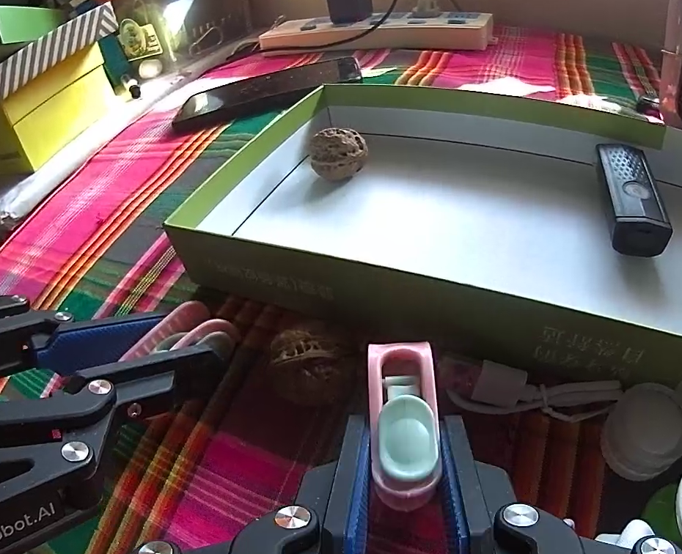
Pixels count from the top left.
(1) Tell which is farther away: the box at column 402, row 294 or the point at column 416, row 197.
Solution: point at column 416, row 197
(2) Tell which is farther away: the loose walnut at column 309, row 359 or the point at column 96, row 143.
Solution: point at column 96, row 143
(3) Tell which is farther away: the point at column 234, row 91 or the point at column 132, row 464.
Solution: point at column 234, row 91
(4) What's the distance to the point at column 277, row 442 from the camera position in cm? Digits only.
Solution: 14.3
